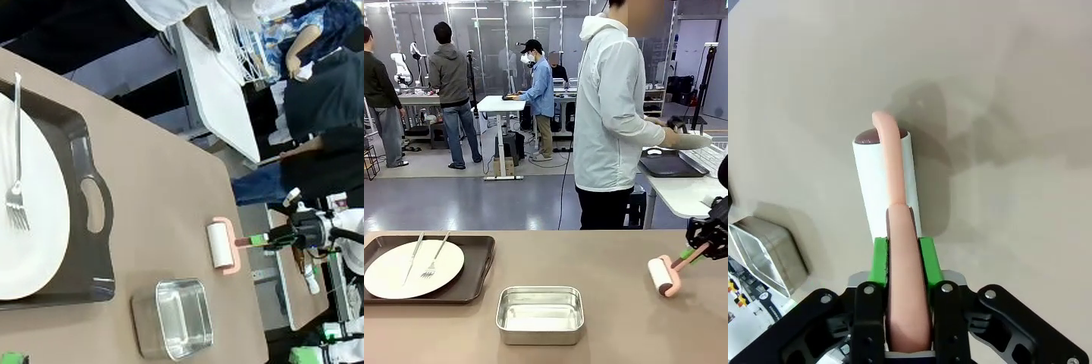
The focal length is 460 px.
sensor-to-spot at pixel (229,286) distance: 43 in.
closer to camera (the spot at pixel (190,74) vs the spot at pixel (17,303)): The spot at pixel (17,303).
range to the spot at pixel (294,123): 121 in.
